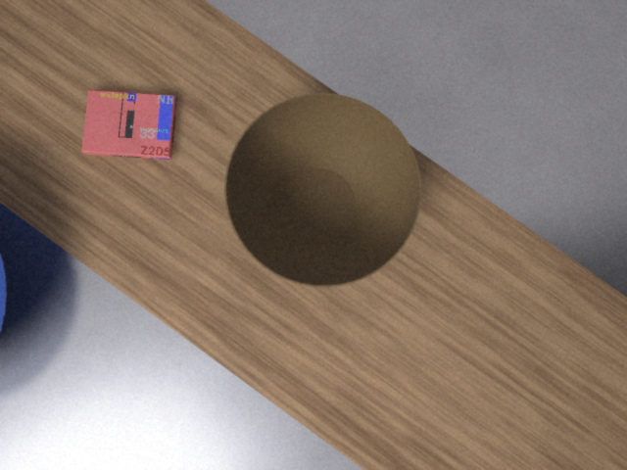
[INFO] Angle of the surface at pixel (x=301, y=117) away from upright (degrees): 20
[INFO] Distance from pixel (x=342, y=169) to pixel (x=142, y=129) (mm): 142
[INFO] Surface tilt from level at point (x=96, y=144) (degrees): 0
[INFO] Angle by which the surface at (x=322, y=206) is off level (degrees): 0
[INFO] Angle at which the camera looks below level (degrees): 84
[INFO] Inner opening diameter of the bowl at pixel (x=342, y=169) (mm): 112
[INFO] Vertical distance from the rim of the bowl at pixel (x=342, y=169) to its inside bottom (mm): 57
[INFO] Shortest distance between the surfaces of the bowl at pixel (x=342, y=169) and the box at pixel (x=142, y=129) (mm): 63
